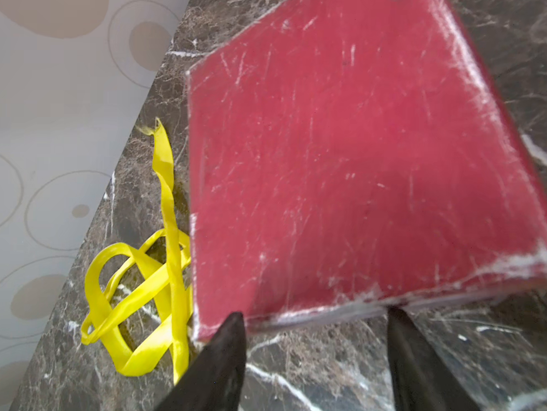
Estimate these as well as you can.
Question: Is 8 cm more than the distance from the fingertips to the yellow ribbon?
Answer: no

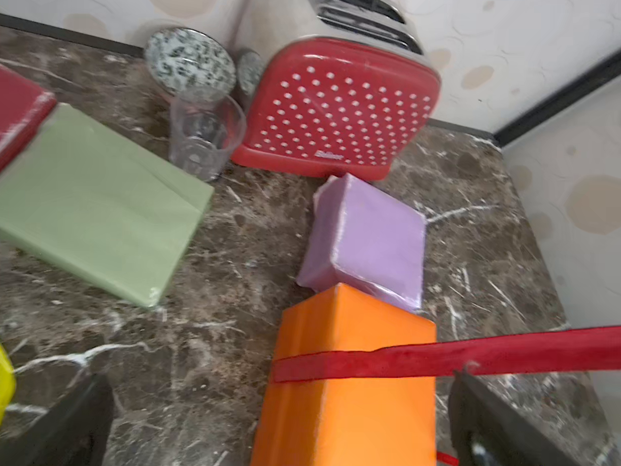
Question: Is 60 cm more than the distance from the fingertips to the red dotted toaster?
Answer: yes

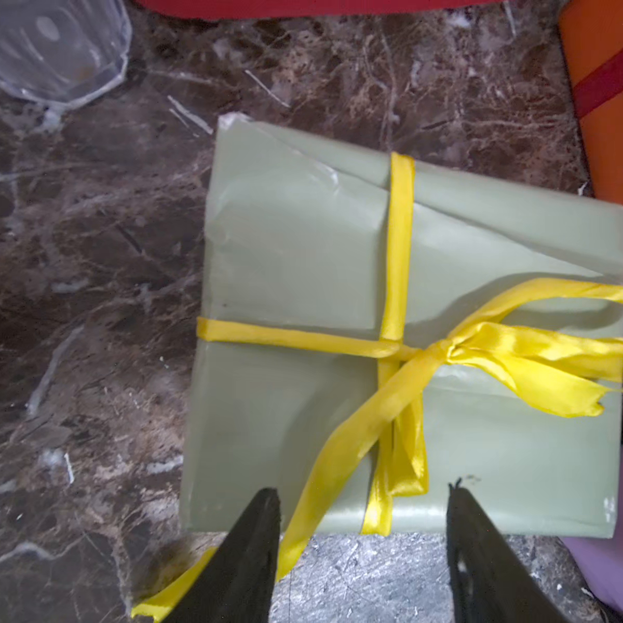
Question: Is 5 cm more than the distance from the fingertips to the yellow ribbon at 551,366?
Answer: no

